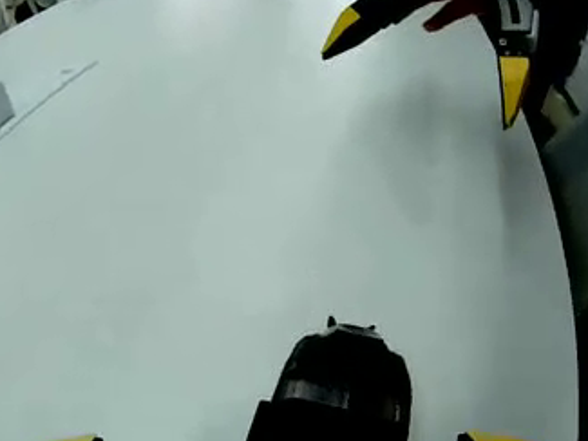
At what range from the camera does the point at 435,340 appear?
20.4 centimetres

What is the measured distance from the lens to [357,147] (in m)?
0.325

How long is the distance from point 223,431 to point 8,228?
0.798 feet

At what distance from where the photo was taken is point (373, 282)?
0.231m

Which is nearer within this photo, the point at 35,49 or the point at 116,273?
the point at 116,273

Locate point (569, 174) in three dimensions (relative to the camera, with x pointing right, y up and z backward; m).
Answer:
(0.269, 0.052, -0.308)

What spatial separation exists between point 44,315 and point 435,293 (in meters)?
0.251

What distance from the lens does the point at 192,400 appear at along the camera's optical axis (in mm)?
178

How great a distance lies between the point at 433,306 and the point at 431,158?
152 millimetres

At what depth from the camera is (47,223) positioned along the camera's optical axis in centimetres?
26.1

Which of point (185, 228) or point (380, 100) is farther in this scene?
point (380, 100)

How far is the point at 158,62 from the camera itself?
457 mm

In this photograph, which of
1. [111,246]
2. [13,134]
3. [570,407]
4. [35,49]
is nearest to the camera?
[570,407]

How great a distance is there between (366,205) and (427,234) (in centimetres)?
4.9

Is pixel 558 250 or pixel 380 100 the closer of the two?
pixel 558 250

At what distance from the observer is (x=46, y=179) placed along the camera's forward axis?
29.7cm

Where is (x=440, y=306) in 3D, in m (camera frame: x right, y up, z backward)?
(0.090, -0.052, -0.220)

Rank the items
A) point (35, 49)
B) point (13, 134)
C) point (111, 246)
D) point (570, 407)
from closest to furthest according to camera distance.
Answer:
point (570, 407) < point (111, 246) < point (13, 134) < point (35, 49)

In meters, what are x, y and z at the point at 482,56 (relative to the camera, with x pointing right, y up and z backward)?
(0.295, 0.266, -0.521)

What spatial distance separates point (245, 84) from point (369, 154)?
0.569 feet

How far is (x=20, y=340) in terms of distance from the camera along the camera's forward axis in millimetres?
192

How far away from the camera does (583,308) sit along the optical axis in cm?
23.4

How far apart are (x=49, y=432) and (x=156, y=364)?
7.8 cm
